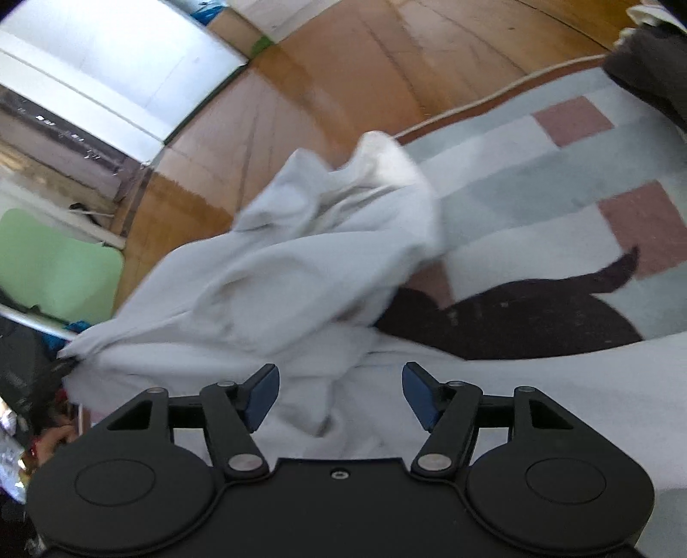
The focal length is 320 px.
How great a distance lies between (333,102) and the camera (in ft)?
1.567

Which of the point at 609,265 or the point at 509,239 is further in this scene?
the point at 509,239

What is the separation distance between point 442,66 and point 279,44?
0.934 m

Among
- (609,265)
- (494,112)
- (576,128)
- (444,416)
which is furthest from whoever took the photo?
(494,112)

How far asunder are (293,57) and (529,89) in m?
0.750

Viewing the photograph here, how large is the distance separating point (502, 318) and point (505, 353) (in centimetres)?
2.6

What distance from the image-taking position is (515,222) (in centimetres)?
22.9

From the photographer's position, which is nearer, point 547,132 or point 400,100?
point 547,132

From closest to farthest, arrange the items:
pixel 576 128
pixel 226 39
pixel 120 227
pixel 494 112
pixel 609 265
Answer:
1. pixel 609 265
2. pixel 576 128
3. pixel 494 112
4. pixel 226 39
5. pixel 120 227

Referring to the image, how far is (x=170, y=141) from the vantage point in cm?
132.4

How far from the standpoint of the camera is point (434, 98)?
13.51 inches

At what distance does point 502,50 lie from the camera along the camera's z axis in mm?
303

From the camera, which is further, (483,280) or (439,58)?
(439,58)

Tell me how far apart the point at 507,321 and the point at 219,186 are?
2.047ft

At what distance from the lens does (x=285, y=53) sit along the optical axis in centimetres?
80.1

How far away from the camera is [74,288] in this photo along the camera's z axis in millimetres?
826

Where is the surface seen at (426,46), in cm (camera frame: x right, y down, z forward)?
(13.1, -41.6, 39.9)

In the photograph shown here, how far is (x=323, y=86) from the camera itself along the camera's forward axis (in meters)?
0.526

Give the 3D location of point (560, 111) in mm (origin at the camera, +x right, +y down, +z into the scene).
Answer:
(213, -186, 226)

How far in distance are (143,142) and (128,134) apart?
10.9 cm

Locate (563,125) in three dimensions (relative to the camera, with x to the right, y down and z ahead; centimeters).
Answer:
(20.7, -16.5, 22.2)

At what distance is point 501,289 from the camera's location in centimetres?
21.9

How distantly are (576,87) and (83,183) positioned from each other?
9.179 feet
